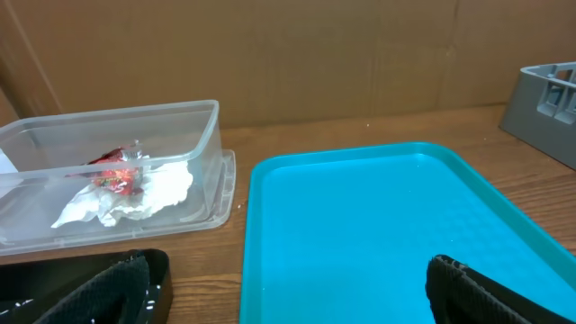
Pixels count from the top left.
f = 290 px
range to the teal tray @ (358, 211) from gripper tips = 28 centimetres
